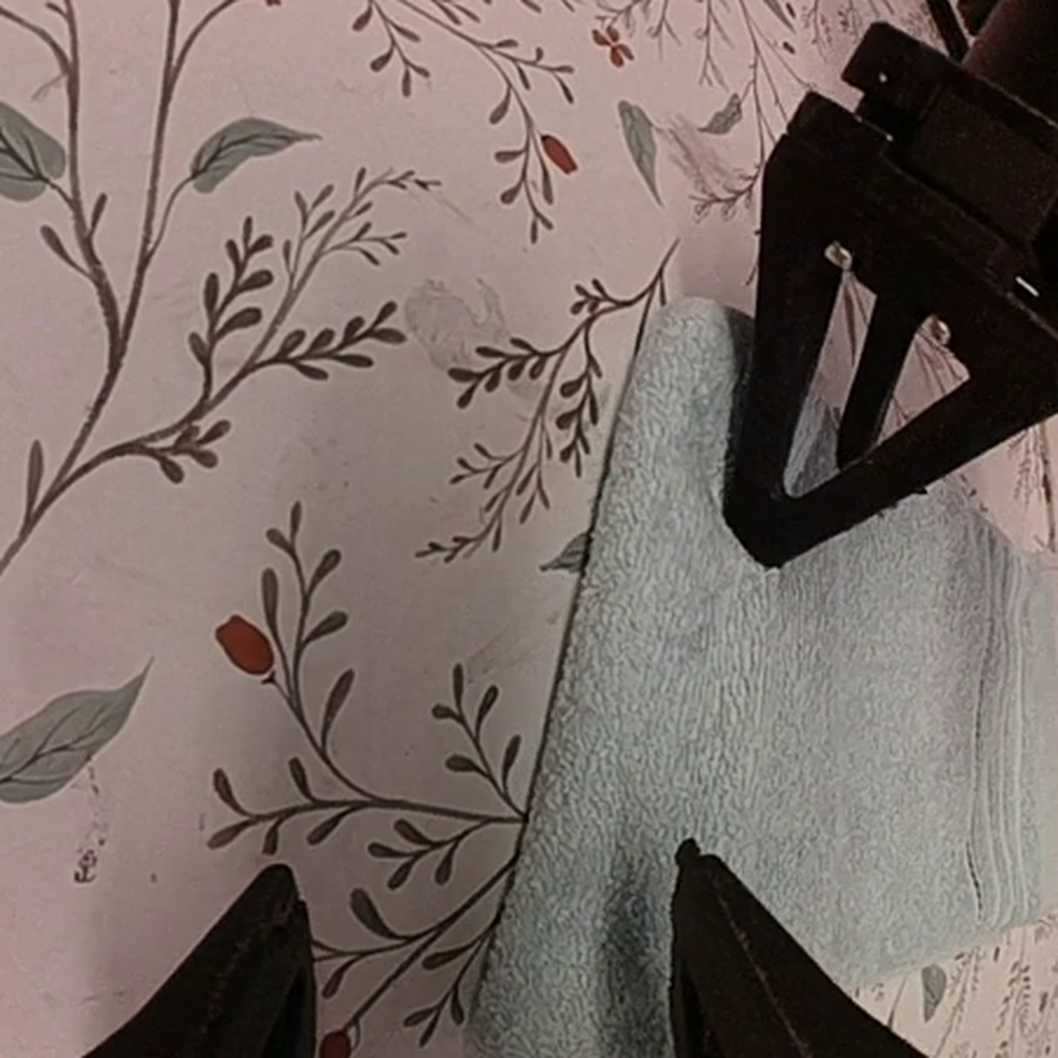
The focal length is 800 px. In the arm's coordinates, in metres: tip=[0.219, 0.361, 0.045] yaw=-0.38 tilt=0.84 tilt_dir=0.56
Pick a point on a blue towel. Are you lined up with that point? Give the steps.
Blue towel: pixel (839, 717)
Where the gripper would land if lowered straight down: (363, 840)
Offset right in the image ≈ 0.121 m
Offset up in the image ≈ 0.011 m
Image right, in the arm's axes = (cos(yaw), sin(yaw)) = (cos(-0.38), sin(-0.38)) = (0.929, -0.371)
Image up, in the arm's axes = (-sin(yaw), cos(yaw)) = (0.371, 0.929)
Move = offset right · image right + offset up · image up = 0.121 · (0.929, -0.371) + 0.011 · (0.371, 0.929) = (0.116, -0.035) m
Goal = tip + move = (0.219, 0.361) + (0.116, -0.035) = (0.335, 0.326) m
Distance to move = √(0.116² + (-0.035)²) = 0.121 m
Lined up (within 0.02 m)? 0.121 ≥ 0.02, so no
